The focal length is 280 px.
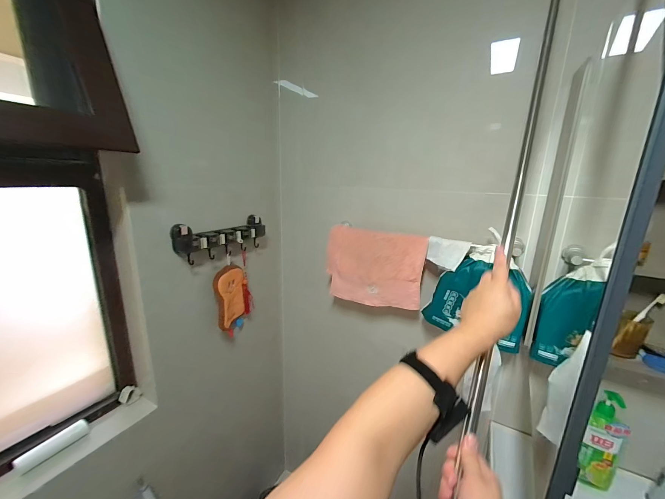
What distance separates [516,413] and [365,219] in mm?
898

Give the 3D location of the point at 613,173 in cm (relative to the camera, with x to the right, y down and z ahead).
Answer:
(74.9, -20.4, 74.7)

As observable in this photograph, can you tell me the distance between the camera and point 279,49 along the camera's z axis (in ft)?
3.534

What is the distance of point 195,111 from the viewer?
2.847ft

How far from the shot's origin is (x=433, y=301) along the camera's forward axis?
0.900 meters

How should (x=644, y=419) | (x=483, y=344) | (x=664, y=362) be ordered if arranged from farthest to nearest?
(x=644, y=419) → (x=664, y=362) → (x=483, y=344)

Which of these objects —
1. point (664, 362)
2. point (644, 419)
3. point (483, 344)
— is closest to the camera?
point (483, 344)

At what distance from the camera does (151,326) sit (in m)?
0.804

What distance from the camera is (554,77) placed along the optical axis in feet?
2.382

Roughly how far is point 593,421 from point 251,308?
111.3 cm

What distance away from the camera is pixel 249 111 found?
1080 mm

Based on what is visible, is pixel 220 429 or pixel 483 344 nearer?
pixel 483 344

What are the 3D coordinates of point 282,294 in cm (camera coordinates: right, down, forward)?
(-23.2, 20.9, 130.1)

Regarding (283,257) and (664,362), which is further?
(283,257)

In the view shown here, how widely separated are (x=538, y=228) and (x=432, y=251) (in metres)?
0.297

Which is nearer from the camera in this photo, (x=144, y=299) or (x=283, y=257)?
(x=144, y=299)

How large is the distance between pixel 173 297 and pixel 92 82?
558 millimetres

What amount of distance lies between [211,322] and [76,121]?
2.218 ft

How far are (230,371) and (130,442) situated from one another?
1.125 ft

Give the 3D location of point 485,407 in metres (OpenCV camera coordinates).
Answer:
(0.433, 0.448, 0.794)

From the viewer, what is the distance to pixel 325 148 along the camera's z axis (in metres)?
1.237

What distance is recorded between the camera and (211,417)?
100.8 cm

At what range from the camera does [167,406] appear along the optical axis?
887 millimetres
